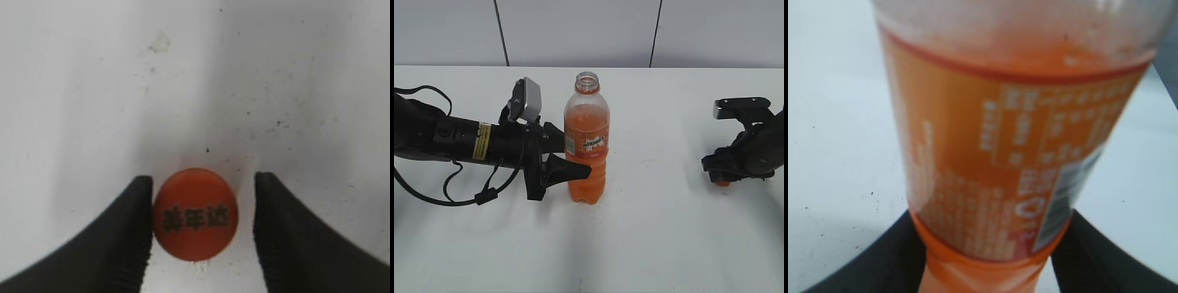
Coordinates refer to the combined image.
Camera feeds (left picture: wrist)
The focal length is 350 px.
- Estimate the true distance between the spot at (224,148) and the cap seen at (196,214).
- roughly 0.037 m
- What depth would a depth sensor at the camera report for the spot at (224,148)?
- roughly 0.138 m
- Would you say the spot at (242,183) sits under 0.08 m away from the camera?
- no
- What's the range from the camera to the cap seen at (196,214)?
- roughly 0.110 m
